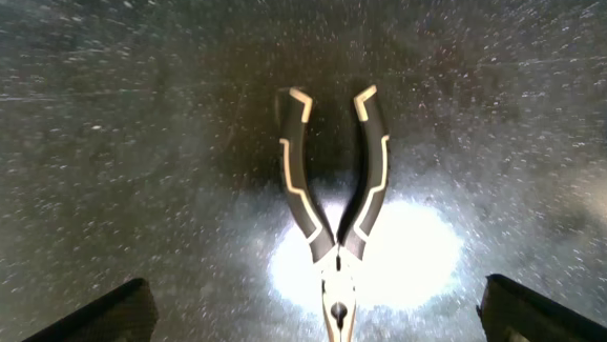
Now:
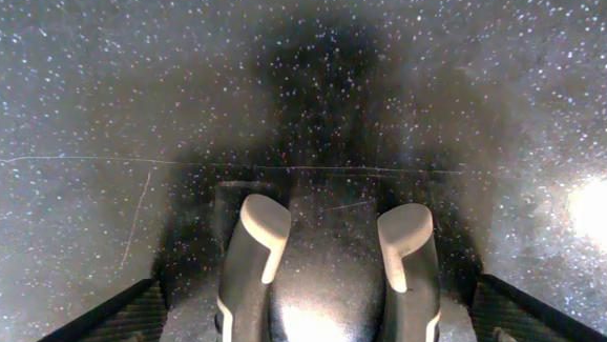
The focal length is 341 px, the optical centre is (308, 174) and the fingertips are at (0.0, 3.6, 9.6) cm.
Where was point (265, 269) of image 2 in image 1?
[303, 114]
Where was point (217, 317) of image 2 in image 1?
[280, 149]
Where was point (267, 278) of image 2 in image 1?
[304, 119]
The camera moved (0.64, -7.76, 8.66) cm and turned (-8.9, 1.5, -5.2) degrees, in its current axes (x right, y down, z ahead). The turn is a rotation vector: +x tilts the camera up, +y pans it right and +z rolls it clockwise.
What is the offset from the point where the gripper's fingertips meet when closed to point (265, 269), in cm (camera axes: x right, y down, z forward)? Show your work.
Same point in image 1: (303, 114)
Lens distortion: small
Without the rotation = (303, 114) rotated by (8.9, -1.5, 5.2) degrees = (302, 57)
Shift in y = 57 − 269 = -212 px
Pixels from centre = 57 − 174 = -117 px
Depth = (focal length × move down − pixels from centre × move ahead) / shift = (341 × (-7.76) − (-117) × 8.66) / (-212) = (-2646.16 − (-1013.22)) / (-212) = -1632.94 / (-212) = 7.7 cm
Right of the camera = (x − centre x) × depth / focal length = (265 − 308) × 7.7 / 341 = -1.0 cm
Down from the camera = (y − centre y) × depth / focal length = (269 − 174) × 7.7 / 341 = 2.1 cm
Offset = (right, down, depth) − fingertips = (-1.0, 2.1, 7.7) − (0.0, 3.6, 9.6) = (-1.0, -1.5, -1.9) cm
Between the fingers? no
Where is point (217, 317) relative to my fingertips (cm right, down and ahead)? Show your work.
Same point in image 1: (280, 149)
Lens distortion: small
Without the rotation = (280, 149) rotated by (8.9, -1.5, 5.2) degrees = (275, 92)
Shift in y = 92 − 317 = -225 px
Pixels from centre = 92 − 174 = -82 px
Depth = (focal length × move down − pixels from centre × move ahead) / shift = (341 × (-7.76) − (-82) × 8.66) / (-225) = (-2646.16 − (-710.12)) / (-225) = -1936.04 / (-225) = 8.6 cm
Right of the camera = (x − centre x) × depth / focal length = (217 − 308) × 8.6 / 341 = -2.3 cm
Down from the camera = (y − centre y) × depth / focal length = (317 − 174) × 8.6 / 341 = 3.6 cm
Offset = (right, down, depth) − fingertips = (-2.3, 3.6, 8.6) − (0.0, 3.6, 9.6) = (-2.3, 0.0, -1.0) cm
Between the fingers? maybe
